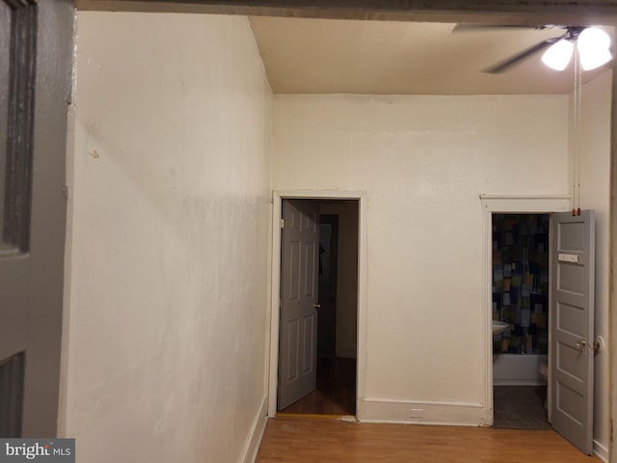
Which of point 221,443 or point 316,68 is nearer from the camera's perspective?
point 221,443

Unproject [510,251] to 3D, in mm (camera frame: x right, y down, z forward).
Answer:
(2450, 240, 4762)

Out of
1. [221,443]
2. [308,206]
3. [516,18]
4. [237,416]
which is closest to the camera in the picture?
[516,18]

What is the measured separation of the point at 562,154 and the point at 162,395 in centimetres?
387

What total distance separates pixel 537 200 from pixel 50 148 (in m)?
3.95

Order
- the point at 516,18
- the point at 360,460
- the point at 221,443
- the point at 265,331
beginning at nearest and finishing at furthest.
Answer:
the point at 516,18, the point at 221,443, the point at 360,460, the point at 265,331

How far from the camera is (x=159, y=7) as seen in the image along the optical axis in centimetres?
58

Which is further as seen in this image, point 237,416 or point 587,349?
point 587,349

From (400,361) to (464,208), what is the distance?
1545mm

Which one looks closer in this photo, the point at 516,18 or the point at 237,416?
the point at 516,18

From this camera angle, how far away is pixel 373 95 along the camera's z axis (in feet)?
12.2

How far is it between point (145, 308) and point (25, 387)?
2.02 feet

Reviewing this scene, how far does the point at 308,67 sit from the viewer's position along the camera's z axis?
124 inches

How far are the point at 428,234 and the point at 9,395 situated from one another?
355 centimetres

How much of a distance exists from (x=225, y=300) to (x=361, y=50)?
6.65ft

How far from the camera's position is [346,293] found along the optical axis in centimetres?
581

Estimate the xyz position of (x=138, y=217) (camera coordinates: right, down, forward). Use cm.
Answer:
(-45, -4, 103)

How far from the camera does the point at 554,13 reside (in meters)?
0.59

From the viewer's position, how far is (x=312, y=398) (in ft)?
13.5

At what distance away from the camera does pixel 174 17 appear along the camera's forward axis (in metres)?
1.25

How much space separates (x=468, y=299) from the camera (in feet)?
12.0

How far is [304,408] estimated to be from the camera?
153 inches

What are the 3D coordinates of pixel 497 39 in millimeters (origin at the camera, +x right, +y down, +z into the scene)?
(1257, -1276, 2604)
